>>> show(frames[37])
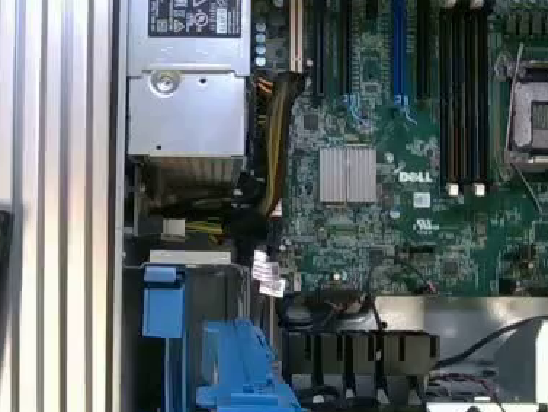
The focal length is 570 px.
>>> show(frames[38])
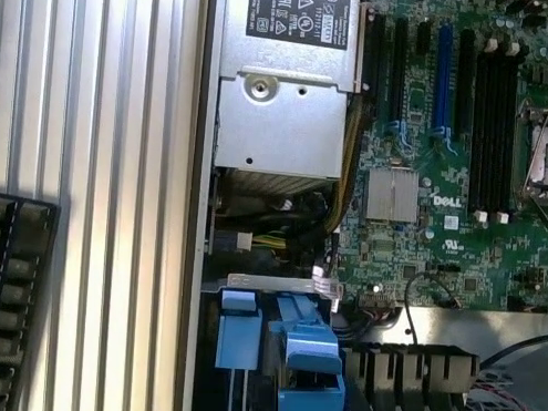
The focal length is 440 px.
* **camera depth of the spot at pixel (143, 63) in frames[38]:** 37 centimetres.
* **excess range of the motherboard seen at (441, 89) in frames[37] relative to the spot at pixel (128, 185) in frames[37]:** 15 centimetres.
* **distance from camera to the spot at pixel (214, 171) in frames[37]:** 36 centimetres.
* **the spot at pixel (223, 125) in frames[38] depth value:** 21 centimetres.
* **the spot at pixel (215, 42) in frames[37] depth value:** 31 centimetres.
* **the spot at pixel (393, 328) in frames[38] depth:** 38 centimetres.
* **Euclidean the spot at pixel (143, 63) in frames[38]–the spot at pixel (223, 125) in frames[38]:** 20 centimetres.
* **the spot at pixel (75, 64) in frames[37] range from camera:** 47 centimetres.
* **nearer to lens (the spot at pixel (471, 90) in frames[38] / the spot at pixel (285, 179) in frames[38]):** The spot at pixel (285, 179) in frames[38].
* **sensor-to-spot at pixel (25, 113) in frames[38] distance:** 35 centimetres.
